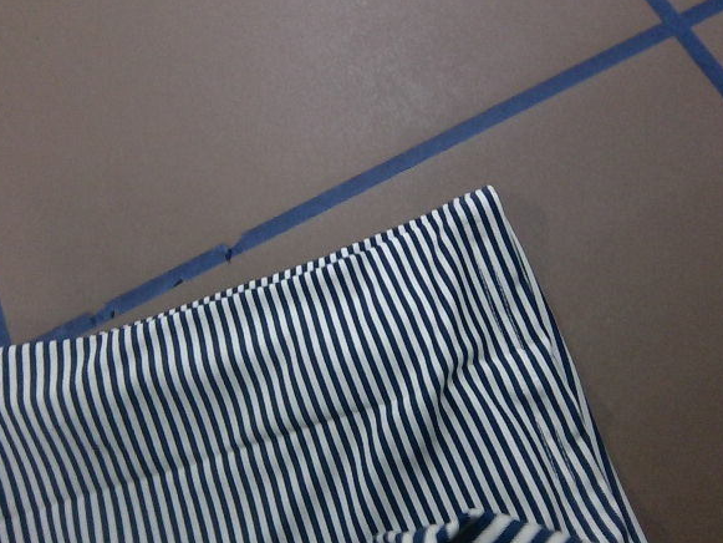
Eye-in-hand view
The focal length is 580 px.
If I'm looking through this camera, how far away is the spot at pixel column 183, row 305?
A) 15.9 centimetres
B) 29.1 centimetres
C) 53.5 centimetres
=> B) 29.1 centimetres
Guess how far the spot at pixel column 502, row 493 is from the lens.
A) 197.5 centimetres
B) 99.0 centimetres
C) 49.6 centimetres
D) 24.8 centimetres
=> D) 24.8 centimetres
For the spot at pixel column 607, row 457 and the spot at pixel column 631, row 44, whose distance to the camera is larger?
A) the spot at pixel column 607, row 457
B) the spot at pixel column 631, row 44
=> B) the spot at pixel column 631, row 44
